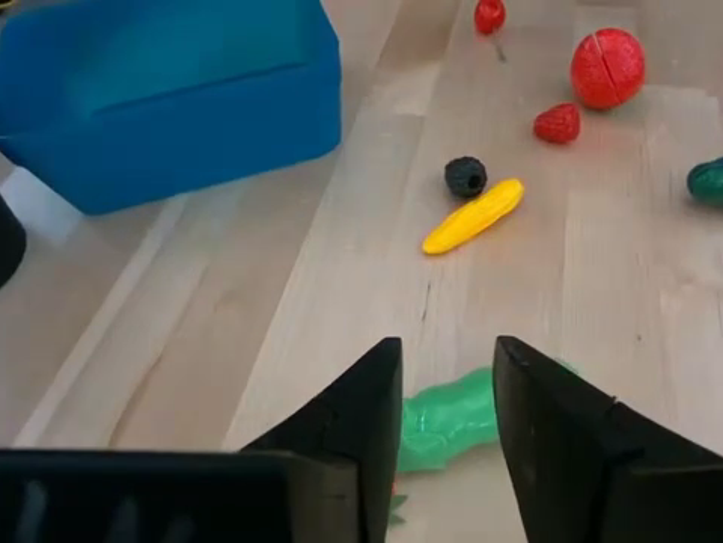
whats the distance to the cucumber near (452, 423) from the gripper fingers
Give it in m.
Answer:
From the fingertips, the distance to the cucumber near (452, 423) comes to 0.084m.
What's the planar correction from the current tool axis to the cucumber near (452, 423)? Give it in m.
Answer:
The sideways and vertical offset from the gripper's axis to the cucumber near (452, 423) is 0.011m right and 0.060m down.
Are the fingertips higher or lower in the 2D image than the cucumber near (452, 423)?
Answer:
The fingertips are higher in the 2D image.
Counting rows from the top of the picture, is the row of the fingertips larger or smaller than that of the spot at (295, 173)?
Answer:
The row number is larger for the fingertips.
